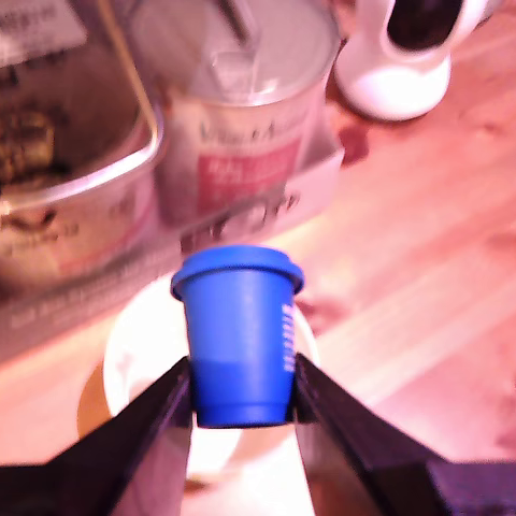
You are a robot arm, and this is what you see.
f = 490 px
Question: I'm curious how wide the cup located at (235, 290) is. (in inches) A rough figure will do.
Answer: I'd estimate 1 in.

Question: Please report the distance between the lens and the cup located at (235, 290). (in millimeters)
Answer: It's 114 mm away.

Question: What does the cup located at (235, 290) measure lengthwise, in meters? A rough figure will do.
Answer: close to 0.04 m

